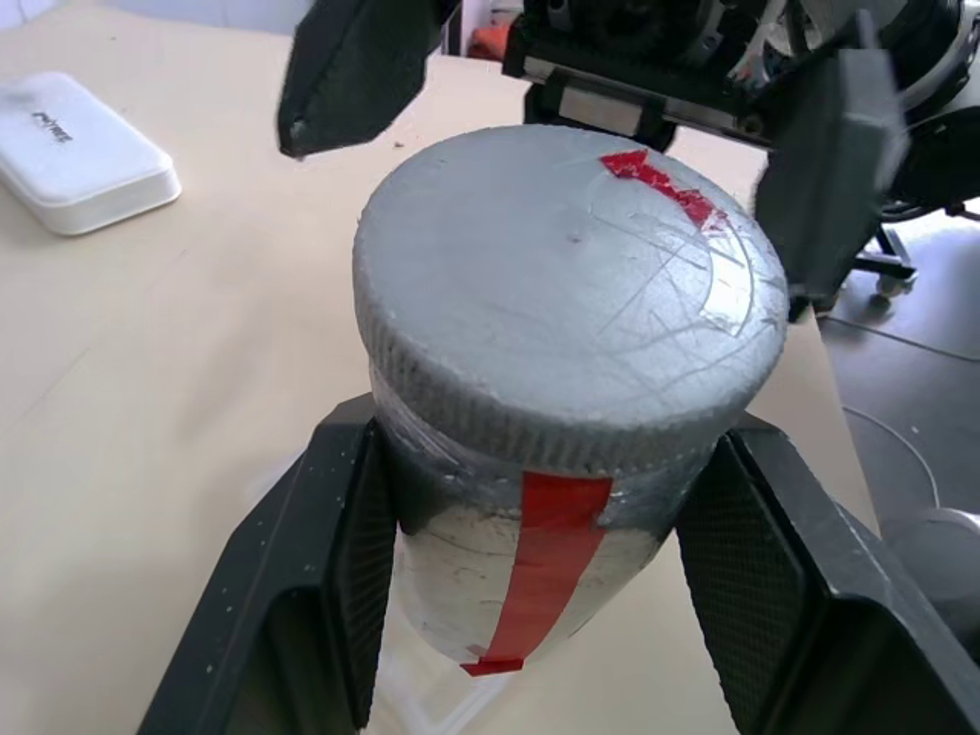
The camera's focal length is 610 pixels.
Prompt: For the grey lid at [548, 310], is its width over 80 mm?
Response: Nope.

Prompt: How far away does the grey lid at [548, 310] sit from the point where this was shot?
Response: Around 62 mm.

